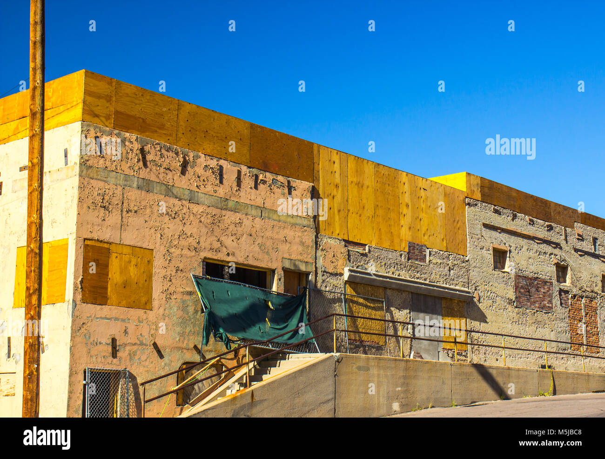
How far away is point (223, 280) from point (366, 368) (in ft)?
13.2

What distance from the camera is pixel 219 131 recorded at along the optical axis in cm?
1753

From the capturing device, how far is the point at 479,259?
76.9ft

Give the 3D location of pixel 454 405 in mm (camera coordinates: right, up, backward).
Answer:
(4029, -4657, -18469)

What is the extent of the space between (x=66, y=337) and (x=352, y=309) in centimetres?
817

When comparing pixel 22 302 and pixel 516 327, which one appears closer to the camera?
pixel 22 302

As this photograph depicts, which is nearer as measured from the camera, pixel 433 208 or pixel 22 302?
pixel 22 302

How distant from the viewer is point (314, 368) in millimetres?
15617

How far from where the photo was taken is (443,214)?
22.8 m

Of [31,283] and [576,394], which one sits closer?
[31,283]

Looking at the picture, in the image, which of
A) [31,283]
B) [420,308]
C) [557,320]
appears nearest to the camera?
[31,283]

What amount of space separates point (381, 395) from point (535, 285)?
34.8ft

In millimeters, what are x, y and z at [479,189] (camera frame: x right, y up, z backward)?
(6135, 1378, -24203)

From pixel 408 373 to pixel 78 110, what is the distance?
1008cm

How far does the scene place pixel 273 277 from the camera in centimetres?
1798

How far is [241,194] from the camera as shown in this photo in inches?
695

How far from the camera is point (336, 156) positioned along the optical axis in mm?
20188

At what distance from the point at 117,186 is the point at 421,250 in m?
10.3

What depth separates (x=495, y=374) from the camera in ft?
65.8

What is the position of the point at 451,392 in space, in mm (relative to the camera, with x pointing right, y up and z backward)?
(3954, -4338, -18578)

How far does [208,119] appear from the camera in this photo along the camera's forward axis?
684 inches

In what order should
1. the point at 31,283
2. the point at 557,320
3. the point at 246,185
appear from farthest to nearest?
the point at 557,320, the point at 246,185, the point at 31,283

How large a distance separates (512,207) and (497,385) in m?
7.76
